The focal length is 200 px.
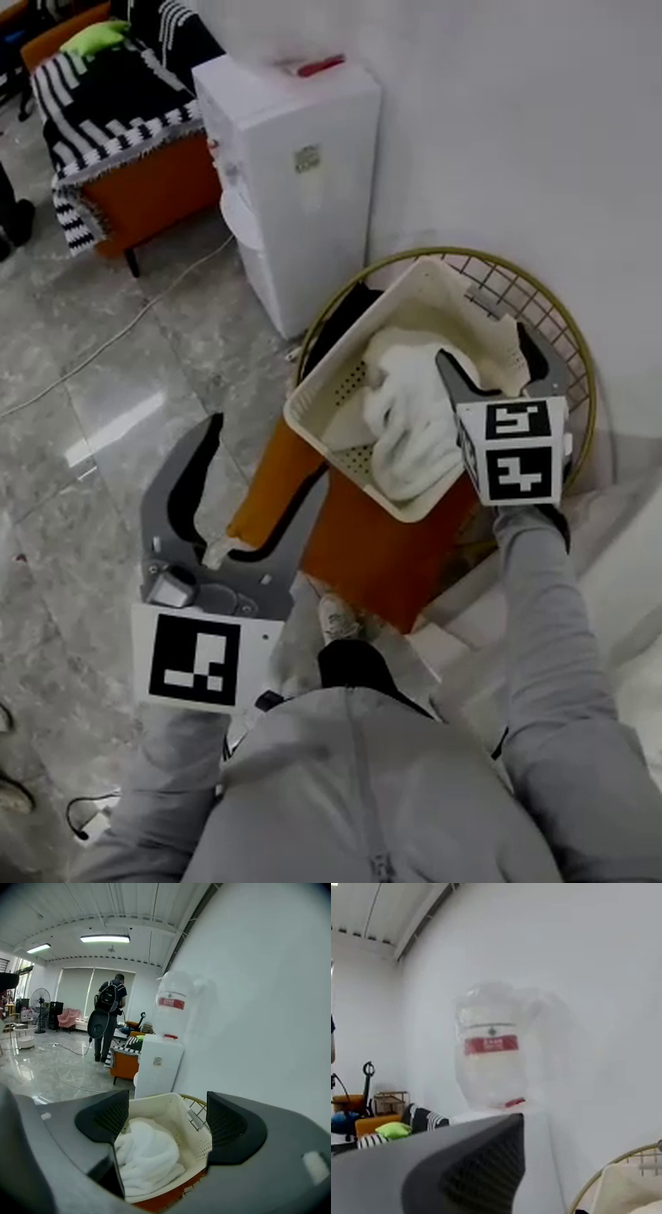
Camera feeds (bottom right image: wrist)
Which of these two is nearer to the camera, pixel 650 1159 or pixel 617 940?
pixel 650 1159

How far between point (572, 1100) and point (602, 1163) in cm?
24.3

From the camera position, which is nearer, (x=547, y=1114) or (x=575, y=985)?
(x=575, y=985)

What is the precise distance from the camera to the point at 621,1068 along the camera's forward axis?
0.524m

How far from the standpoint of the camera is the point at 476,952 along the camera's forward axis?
4.175ft

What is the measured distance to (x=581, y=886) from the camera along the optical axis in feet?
2.053

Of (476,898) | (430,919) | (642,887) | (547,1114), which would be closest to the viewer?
(642,887)

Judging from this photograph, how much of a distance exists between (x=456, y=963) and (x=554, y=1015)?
1057 mm

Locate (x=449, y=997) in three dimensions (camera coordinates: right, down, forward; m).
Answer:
(-0.355, -0.360, 1.572)

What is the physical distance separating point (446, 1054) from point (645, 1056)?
54.61 inches

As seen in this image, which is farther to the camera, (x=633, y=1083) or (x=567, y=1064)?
(x=567, y=1064)

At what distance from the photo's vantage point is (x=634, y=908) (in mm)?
449

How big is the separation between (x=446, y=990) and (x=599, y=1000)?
129.4 cm

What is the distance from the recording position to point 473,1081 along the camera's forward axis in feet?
2.504

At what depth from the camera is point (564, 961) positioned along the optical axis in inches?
27.36

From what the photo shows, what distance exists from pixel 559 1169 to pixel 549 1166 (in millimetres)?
48

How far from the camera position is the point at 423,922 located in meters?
2.479

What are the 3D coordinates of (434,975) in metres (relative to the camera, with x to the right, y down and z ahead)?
(-0.587, -0.635, 1.903)

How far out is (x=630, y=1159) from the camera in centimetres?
45.7

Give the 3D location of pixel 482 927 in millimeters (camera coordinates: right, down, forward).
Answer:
(-149, -759, 1253)

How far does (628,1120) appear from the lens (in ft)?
1.664

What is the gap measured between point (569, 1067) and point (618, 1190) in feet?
1.358

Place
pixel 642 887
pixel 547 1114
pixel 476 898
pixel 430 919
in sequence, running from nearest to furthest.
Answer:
pixel 642 887 < pixel 547 1114 < pixel 476 898 < pixel 430 919
